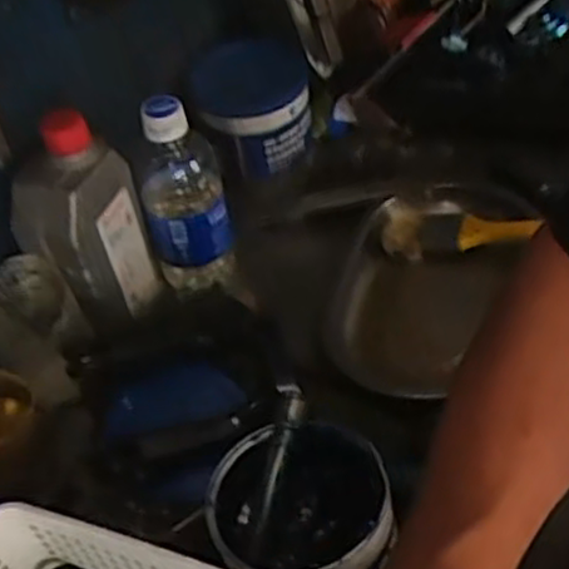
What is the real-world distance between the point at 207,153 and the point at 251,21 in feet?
0.576

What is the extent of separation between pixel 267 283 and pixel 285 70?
201 mm

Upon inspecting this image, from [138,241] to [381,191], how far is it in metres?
0.212

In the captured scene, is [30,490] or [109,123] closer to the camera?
[30,490]

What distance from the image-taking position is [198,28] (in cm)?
76.3

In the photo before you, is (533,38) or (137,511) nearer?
(137,511)

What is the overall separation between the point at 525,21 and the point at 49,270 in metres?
0.486

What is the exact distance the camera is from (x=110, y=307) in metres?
0.647

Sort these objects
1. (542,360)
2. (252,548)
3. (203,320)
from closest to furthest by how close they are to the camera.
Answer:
(542,360), (252,548), (203,320)

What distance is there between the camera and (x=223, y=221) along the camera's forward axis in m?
0.692

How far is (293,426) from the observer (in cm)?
49.8

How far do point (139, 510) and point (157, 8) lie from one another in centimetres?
38.5

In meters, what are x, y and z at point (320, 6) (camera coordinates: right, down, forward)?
(0.033, -0.245, 0.799)

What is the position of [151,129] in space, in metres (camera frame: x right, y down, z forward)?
(-0.092, -0.107, 0.635)

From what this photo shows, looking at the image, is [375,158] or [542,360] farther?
[375,158]

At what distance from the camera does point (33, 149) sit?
0.635 meters

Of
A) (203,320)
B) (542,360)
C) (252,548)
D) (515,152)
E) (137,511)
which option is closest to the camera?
(542,360)

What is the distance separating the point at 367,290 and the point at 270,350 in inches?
4.27

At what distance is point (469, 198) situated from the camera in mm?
727

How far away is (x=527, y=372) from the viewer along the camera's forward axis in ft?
1.260

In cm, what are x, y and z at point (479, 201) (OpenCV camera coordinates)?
(16.2, -6.9, 72.5)

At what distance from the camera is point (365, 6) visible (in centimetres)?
83.2

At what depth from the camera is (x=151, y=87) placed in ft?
2.461
